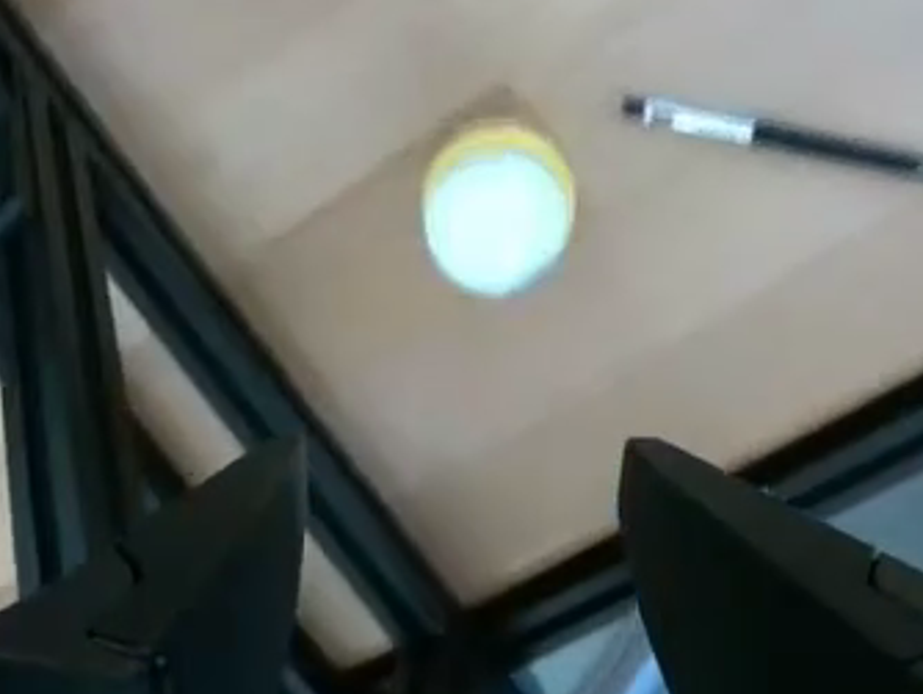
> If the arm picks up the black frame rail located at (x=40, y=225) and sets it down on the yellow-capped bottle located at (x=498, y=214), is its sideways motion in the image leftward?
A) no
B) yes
A) no
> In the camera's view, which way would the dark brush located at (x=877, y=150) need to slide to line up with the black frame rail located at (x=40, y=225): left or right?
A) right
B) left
B) left
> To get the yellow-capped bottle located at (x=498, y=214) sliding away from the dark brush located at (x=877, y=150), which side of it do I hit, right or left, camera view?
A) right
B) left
A) right
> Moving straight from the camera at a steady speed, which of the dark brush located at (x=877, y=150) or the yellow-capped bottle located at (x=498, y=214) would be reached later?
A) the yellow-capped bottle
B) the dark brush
B) the dark brush
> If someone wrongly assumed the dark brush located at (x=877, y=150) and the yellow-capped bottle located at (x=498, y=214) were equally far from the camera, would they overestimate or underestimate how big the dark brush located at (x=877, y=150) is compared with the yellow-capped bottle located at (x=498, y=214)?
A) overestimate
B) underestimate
B) underestimate
